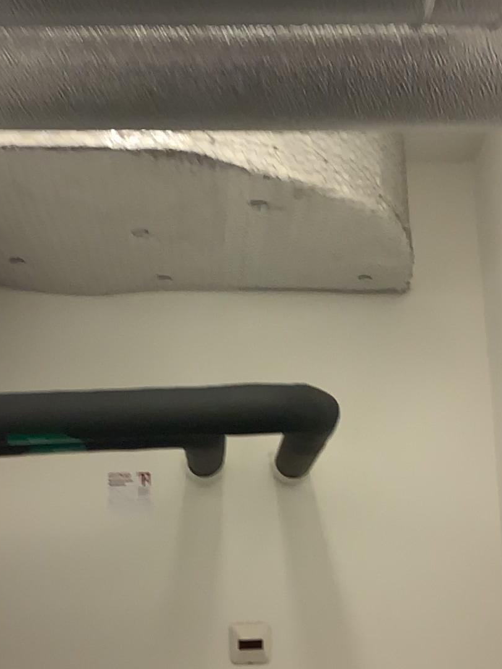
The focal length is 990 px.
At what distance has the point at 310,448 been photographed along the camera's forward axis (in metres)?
1.64

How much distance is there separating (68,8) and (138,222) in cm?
108

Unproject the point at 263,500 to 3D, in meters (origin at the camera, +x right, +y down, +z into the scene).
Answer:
(0.03, 0.38, 2.24)

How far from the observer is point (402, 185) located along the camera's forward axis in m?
2.49

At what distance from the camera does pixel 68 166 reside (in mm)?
1658

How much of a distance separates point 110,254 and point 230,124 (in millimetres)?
1146

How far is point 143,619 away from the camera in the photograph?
2177mm

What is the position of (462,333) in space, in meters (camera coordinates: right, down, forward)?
(0.51, 0.00, 2.39)

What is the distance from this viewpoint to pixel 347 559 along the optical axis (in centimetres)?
224

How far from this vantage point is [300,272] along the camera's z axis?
7.34 ft

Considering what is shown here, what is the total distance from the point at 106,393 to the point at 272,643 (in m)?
0.91

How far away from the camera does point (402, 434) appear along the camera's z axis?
91.5 inches

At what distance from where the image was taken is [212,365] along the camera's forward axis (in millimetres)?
2302

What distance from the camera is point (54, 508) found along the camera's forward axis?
2218mm

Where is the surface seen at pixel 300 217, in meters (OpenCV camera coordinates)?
(0.10, -0.22, 1.91)
